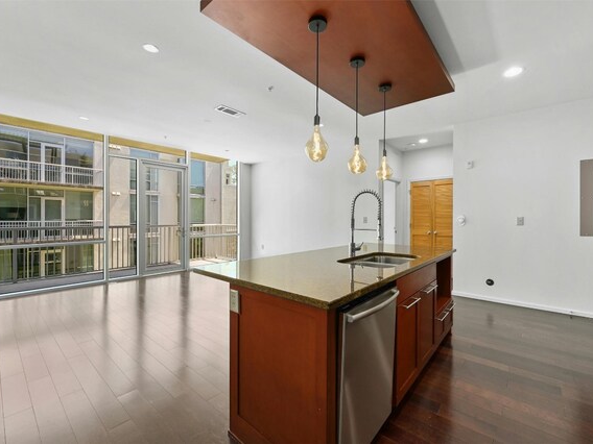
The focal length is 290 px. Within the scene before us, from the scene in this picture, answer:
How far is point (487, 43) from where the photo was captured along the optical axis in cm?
236

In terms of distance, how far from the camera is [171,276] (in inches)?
239

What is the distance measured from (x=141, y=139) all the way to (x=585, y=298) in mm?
7392

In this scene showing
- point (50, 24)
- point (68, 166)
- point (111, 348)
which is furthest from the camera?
point (68, 166)

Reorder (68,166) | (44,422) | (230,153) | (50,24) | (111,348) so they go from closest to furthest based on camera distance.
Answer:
(44,422)
(50,24)
(111,348)
(68,166)
(230,153)

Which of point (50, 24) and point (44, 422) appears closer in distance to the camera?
point (44, 422)

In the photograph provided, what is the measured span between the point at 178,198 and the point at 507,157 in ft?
20.5

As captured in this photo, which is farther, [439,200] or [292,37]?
[439,200]

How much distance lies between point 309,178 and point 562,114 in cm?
449

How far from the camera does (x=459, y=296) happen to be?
442cm

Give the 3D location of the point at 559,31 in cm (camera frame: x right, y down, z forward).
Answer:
(207, -150, 221)

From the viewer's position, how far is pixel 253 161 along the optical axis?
7.77m

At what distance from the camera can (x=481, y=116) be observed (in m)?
4.10

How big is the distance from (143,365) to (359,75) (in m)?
3.20

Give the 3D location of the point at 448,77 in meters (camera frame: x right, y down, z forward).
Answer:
(1.45, -1.38, 2.70)

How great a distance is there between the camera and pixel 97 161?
546 cm

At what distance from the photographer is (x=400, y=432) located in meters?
1.67

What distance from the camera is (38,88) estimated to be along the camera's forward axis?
11.3 feet

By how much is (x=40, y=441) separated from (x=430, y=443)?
2.17 meters

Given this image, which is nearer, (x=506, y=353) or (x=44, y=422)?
(x=44, y=422)

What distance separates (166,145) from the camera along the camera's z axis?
244 inches

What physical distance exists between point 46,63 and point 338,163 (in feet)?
15.6

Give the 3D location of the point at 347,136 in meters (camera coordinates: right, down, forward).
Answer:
(0.95, -1.61, 5.36)
